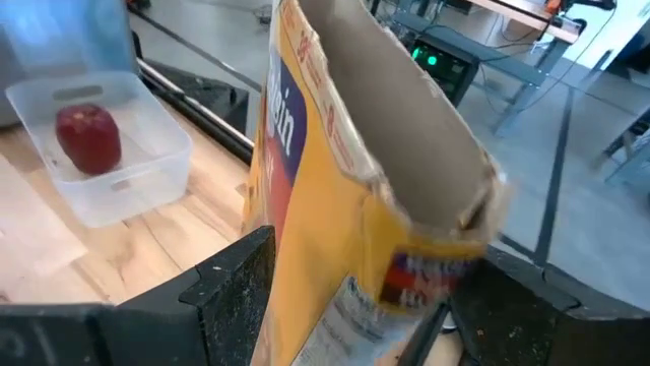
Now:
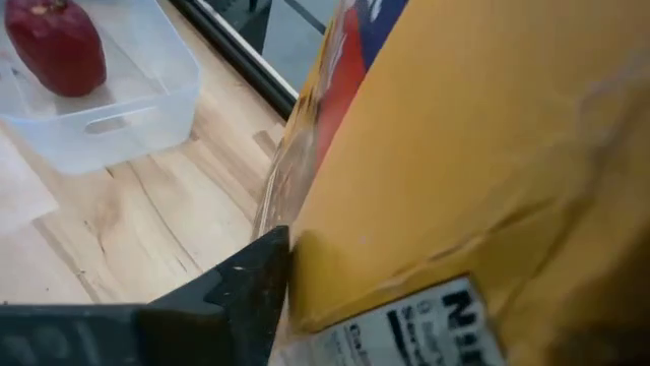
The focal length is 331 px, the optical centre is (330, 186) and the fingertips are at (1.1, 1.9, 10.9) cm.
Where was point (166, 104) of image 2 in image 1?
[166, 166]
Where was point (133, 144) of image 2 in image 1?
[143, 201]
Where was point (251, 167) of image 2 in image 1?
[235, 210]
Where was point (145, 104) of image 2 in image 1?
[152, 166]
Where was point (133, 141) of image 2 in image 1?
[143, 198]
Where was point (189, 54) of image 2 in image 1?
[181, 130]
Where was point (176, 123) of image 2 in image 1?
[174, 181]
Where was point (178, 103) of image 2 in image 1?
[175, 165]
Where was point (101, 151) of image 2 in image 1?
[118, 207]
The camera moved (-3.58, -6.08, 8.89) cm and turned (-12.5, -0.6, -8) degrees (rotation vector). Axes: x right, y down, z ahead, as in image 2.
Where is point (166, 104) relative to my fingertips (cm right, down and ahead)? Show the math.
Same point in image 1: (166, 166)
Lens distortion: small
Corrected for the turn = (166, 166) rotated by (12.5, 0.6, 8) degrees = (173, 68)
Disparity in y = 68 − 104 = -36 px
Pixels from centre = 68 − 186 = -118 px
Depth = (focal length × move down − pixels from centre × move ahead) / disparity = (331 × (-6.08) − (-118) × 8.89) / (-36) = (-2012.48 − (-1049.02)) / (-36) = -963.46 / (-36) = 26.8 cm
Right of the camera ≈ -13.5 cm
Down from the camera ≈ -6.7 cm
Offset = (right, down, depth) − fingertips = (-13.5, -6.7, 26.8) − (1.1, 1.9, 10.9) = (-14.6, -8.6, 15.9) cm
Would the fingertips close on that exact spot? no
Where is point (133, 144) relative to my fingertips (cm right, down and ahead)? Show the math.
Same point in image 1: (143, 201)
Lens distortion: small
Corrected for the turn = (143, 201) rotated by (12.5, 0.6, 8) degrees = (148, 102)
Disparity in y = 102 − 144 = -42 px
Pixels from centre = 102 − 186 = -84 px
Depth = (focal length × move down − pixels from centre × move ahead) / disparity = (331 × (-6.08) − (-84) × 8.89) / (-42) = (-2012.48 − (-746.76)) / (-42) = -1265.72 / (-42) = 30.1 cm
Right of the camera = (x − centre x) × depth / focal length = (133 − 330) × 30.1 / 331 = -17.9 cm
Down from the camera = (y − centre y) × depth / focal length = (144 − 186) × 30.1 / 331 = -3.8 cm
Offset = (right, down, depth) − fingertips = (-17.9, -3.8, 30.1) − (1.1, 1.9, 10.9) = (-19.0, -5.7, 19.2) cm
Would the fingertips close on that exact spot? no
